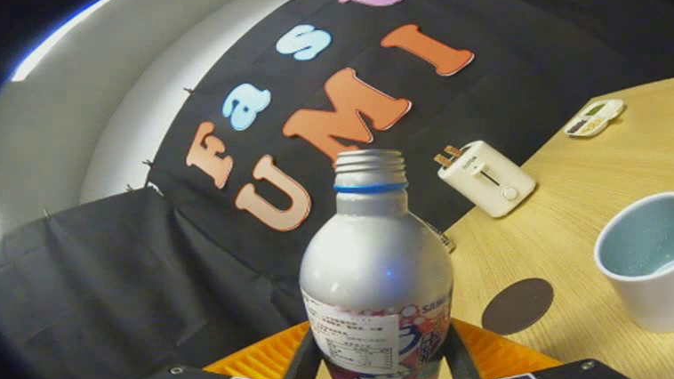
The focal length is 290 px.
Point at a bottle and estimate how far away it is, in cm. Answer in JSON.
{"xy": [376, 291], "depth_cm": 9.4}
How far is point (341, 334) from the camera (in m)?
0.10
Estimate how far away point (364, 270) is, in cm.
9.6
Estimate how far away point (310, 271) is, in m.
0.11
